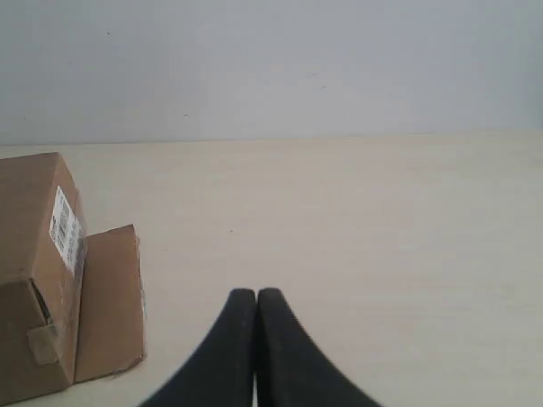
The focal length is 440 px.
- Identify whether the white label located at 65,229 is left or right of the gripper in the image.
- My answer: left.
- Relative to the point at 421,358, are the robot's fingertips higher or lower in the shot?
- The robot's fingertips are higher in the shot.
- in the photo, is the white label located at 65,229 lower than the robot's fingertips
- No.
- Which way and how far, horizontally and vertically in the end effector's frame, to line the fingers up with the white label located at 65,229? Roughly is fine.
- You'd move 149 mm to the left and 77 mm down.
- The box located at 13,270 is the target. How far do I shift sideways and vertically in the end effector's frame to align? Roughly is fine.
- To center the box located at 13,270 on the tool axis, the gripper moves 144 mm to the left and 64 mm down.
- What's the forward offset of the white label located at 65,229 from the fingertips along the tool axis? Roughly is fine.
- Looks like 229 mm.
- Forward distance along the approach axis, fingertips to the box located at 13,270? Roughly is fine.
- Approximately 140 mm.
